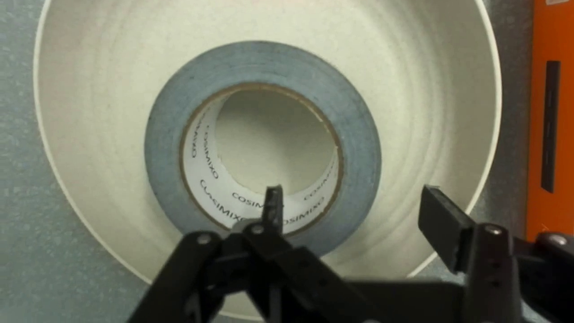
Q: Say the depth of the point at (395,149). Use m. Just the number.
A: 0.202
Q: Say the depth of the tape roll @ (354,135). Use m. Just the number.
A: 0.160
Q: Say the depth of the point at (457,190). Use m. Just the number.
A: 0.185
Q: Say the depth of the point at (339,290). Use m. Just the number.
A: 0.083
Q: Say the depth of the point at (325,32). Use m. Just the number.
A: 0.187
Q: Say the depth of the point at (548,146). Use m. Just the number.
A: 0.178
